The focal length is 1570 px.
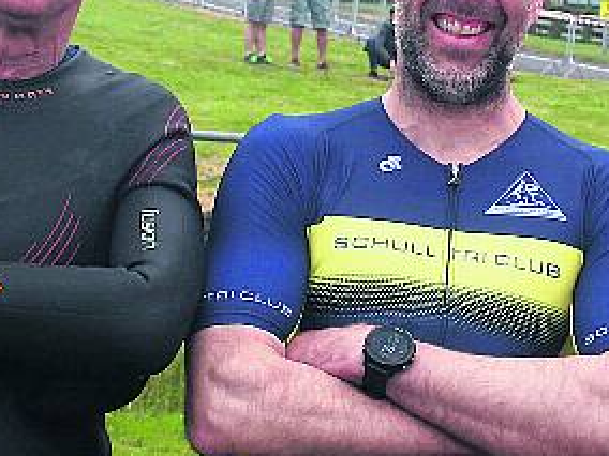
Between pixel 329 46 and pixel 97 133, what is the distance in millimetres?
22418

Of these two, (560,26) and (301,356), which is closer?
(301,356)

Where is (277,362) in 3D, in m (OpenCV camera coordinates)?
(-0.05, 0.27, 3.19)

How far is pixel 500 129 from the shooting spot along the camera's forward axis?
11.8 ft

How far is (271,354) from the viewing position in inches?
126

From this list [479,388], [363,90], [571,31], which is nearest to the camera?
[479,388]

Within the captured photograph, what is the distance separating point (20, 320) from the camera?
3.12 metres

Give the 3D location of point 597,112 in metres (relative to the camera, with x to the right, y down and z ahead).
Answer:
(4.09, -1.62, 21.78)

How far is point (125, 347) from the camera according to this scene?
3160 mm

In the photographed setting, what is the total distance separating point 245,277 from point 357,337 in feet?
0.91

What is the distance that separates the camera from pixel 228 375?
10.5ft

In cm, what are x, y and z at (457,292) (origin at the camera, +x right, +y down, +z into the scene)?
(33, 14, 337)

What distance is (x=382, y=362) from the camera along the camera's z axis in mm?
3133

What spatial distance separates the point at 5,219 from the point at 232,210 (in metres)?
0.49

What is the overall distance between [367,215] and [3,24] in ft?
2.95

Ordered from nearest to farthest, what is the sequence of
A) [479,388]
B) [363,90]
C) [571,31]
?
[479,388] < [363,90] < [571,31]

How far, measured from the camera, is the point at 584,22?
30.7 meters

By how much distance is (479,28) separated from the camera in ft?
11.4

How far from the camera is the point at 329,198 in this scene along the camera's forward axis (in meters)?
3.48

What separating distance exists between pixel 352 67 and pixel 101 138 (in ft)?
63.5

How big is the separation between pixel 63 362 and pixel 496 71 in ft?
3.77

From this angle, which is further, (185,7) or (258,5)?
(185,7)

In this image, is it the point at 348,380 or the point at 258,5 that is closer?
the point at 348,380
